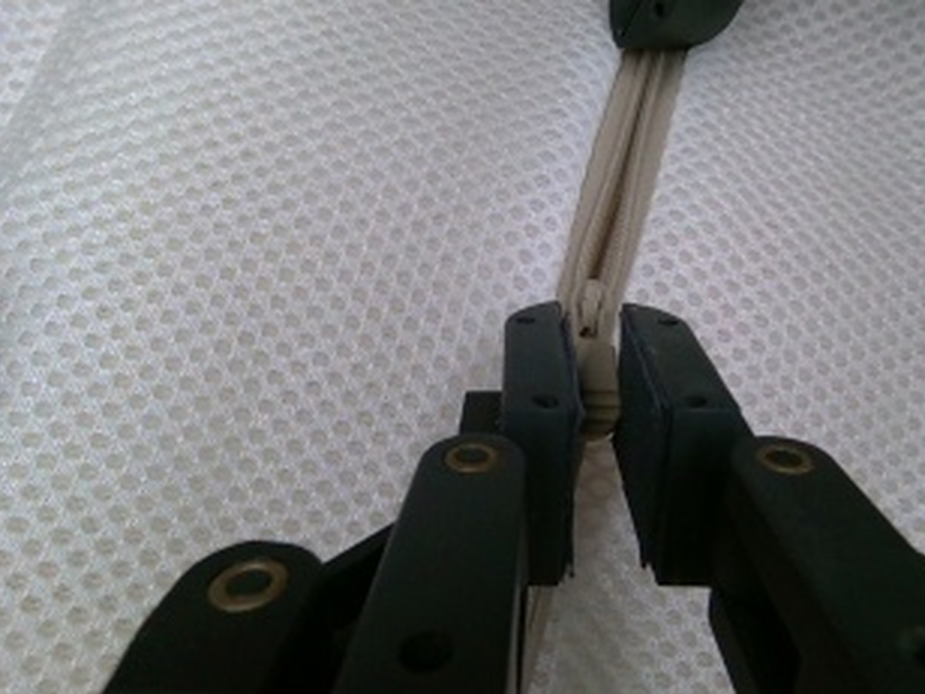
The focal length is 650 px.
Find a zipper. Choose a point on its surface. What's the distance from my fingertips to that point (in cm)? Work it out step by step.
Where the fingertips would meet: pixel (605, 372), depth ≈ 11.2 cm
Zipper: pixel (620, 181), depth ≈ 13.3 cm
Ahead = object depth - fingertip depth = 13.3 - 11.2 = 2.1 cm
Right of the fingertips ≈ 0.5 cm
Down from the fingertips ≈ -3.8 cm
Straight-line distance = √(ahead² + right² + down²) = √(2.1² + 0.5² + (-3.8)²) = 4.4 cm
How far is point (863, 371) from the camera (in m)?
0.132
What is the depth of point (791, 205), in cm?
13.9
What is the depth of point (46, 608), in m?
0.101
